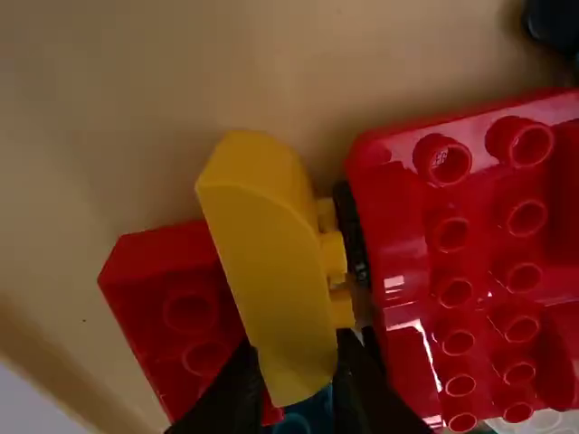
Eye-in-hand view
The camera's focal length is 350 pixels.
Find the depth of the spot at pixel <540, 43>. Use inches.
around 3.0 in

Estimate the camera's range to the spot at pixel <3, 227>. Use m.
around 0.098 m

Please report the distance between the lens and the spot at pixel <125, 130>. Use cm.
around 8.6 cm

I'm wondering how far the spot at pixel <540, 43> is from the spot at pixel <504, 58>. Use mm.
around 7 mm

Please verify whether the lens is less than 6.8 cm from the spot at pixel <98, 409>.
no

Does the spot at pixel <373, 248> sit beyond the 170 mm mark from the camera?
no

